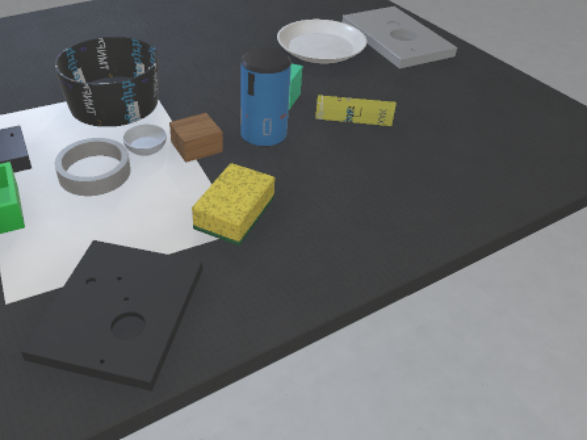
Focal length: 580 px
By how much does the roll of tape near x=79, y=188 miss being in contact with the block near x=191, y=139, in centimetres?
6.9

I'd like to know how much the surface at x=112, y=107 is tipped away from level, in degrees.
84

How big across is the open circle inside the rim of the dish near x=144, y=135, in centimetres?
5.7

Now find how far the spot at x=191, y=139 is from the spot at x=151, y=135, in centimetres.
8.6

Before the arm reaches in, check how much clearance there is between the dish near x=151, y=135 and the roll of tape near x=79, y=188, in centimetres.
0.8

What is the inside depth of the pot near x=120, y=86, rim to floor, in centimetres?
6.6

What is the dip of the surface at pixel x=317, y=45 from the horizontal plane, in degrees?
0

